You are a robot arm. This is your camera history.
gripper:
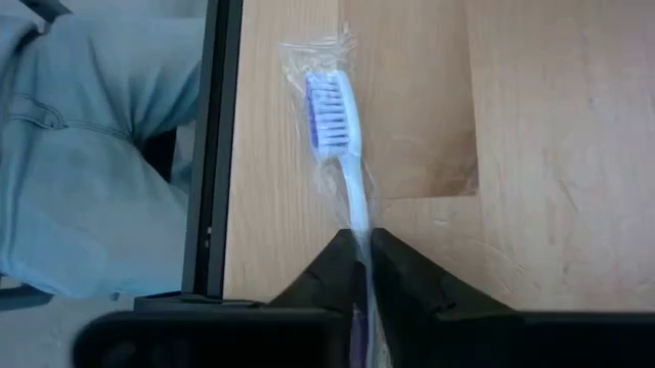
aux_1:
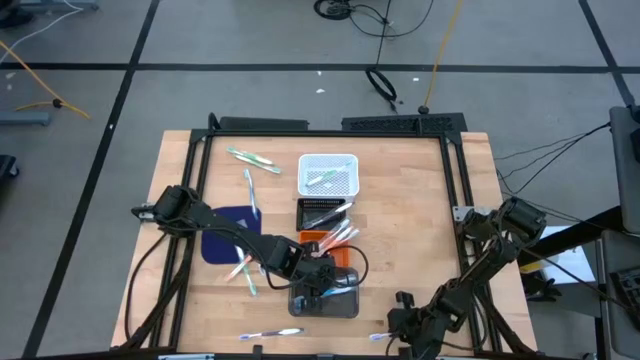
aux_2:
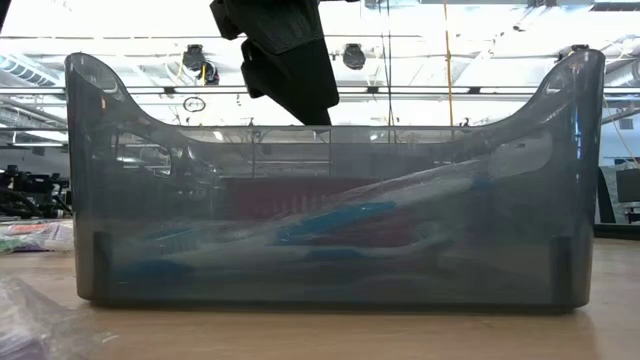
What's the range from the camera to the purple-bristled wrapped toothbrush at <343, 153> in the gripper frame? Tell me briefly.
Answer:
The depth is 101 millimetres.
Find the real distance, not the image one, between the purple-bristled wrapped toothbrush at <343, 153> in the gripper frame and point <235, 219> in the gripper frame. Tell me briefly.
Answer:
approx 42 millimetres
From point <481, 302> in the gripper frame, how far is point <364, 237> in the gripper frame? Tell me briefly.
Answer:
It comes to 42 millimetres.
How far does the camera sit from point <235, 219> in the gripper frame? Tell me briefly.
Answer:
The depth is 110 millimetres.
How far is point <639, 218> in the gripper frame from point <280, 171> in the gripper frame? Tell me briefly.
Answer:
~97 millimetres
